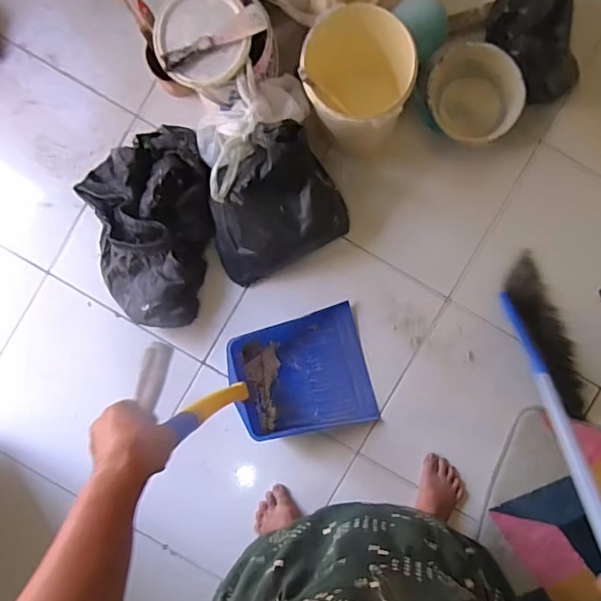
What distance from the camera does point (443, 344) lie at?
1.11 metres

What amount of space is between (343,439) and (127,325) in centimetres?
54.0

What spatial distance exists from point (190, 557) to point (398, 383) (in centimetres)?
60.4

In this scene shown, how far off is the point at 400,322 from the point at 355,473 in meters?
0.35

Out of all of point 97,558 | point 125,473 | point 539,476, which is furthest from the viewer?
point 539,476

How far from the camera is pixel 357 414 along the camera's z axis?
43.24 inches

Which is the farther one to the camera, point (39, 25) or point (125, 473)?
point (39, 25)

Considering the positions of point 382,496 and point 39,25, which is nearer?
point 382,496

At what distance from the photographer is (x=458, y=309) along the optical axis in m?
1.11

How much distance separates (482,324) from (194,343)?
0.64 m

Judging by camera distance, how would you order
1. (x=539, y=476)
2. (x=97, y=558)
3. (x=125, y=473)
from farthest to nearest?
(x=539, y=476), (x=125, y=473), (x=97, y=558)

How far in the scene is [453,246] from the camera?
1.13 metres

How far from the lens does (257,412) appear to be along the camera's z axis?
1091 mm

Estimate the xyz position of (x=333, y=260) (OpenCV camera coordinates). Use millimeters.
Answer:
(78, -72, 1147)

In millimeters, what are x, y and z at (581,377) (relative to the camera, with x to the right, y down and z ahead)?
(623, 177, 1063)

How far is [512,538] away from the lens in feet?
3.32

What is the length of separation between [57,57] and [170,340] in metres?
0.67

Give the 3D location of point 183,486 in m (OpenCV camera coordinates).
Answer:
(-0.255, 0.422, 1.092)

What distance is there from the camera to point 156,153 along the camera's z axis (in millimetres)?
1093

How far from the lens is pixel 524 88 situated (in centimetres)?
109.6

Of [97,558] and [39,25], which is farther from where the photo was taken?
[39,25]

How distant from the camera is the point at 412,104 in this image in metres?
1.13

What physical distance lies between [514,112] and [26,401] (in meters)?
1.24
